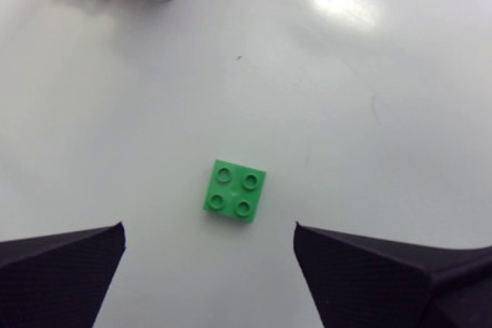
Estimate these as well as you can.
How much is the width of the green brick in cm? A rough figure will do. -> 3 centimeters
